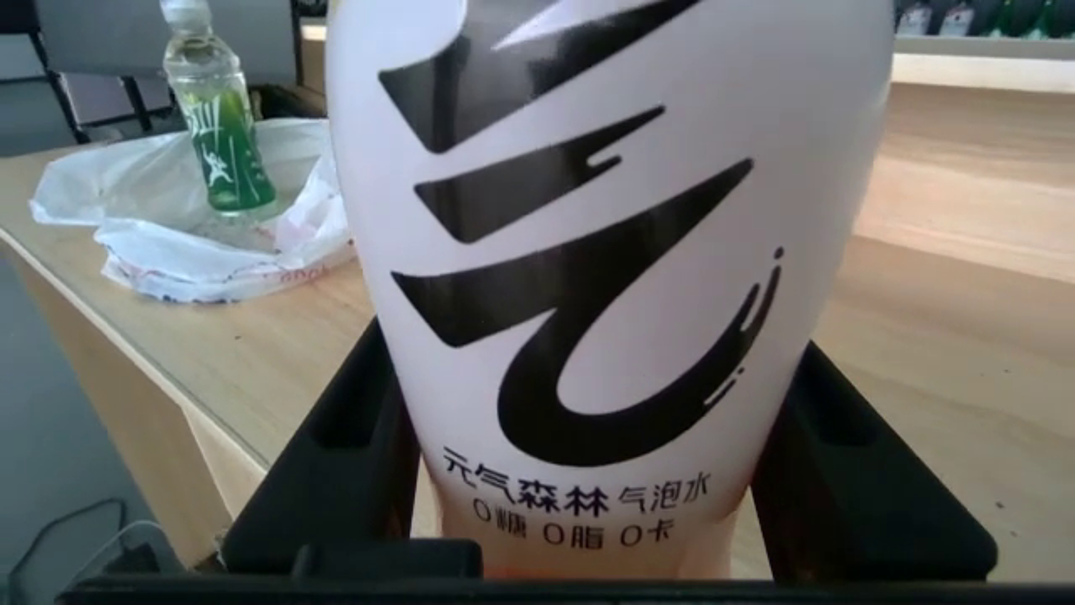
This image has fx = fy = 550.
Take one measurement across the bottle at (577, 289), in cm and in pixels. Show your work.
Real span ~ 5.9 cm
Endpoints: (370, 289), (825, 289)
Apparent span = 825 - 370 = 455 px
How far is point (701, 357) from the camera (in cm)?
6.6
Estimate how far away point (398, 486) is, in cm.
8.4
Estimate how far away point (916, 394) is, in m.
0.34
